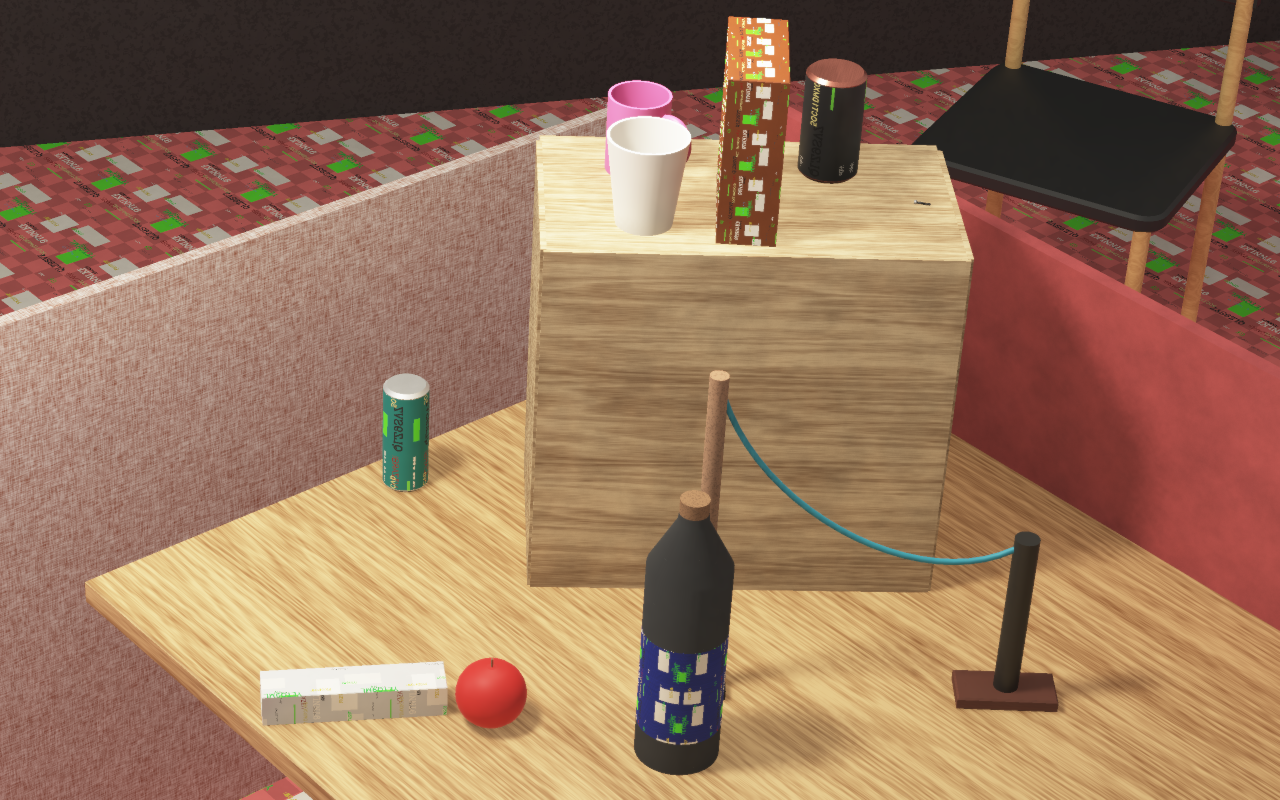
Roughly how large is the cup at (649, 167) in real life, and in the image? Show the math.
Real size ~ 12.6 cm
Endpoints: (649, 117), (649, 235)
Size in the image = 235 - 117 = 118 px
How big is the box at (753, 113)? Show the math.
Real size ~ 23.9 cm
Endpoints: (744, 244), (761, 18)
Size in the image = sqrt((761 - 744)**2 + (244 - 18)**2) = 227 px
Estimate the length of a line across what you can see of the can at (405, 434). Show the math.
Real size ~ 14.0 cm
Endpoints: (405, 491), (406, 374)
Size in the image = sqrt((406 - 405)**2 + (491 - 374)**2) = 117 px
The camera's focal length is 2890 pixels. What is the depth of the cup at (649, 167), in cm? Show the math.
Depth = focal length * real size / size in the image = 2890 * 12.6 / 118 = 308.6 cm
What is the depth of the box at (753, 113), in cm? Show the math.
Depth = focal length * real size / size in the image = 2890 * 23.9 / 227 = 304.3 cm
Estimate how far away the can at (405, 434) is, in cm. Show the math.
Depth = focal length * real size / size in the image = 2890 * 14.0 / 117 = 345.8 cm
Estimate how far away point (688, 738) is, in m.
2.922
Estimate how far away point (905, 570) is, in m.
3.221
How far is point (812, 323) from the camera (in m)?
3.043
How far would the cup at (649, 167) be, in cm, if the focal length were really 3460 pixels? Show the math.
Depth = focal length * real size / size in the image = 3460 * 12.6 / 118 = 369.5 cm
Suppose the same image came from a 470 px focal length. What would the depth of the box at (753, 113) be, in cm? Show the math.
Depth = focal length * real size / size in the image = 470 * 23.9 / 227 = 49.5 cm
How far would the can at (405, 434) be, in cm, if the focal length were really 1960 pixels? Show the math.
Depth = focal length * real size / size in the image = 1960 * 14.0 / 117 = 234.5 cm
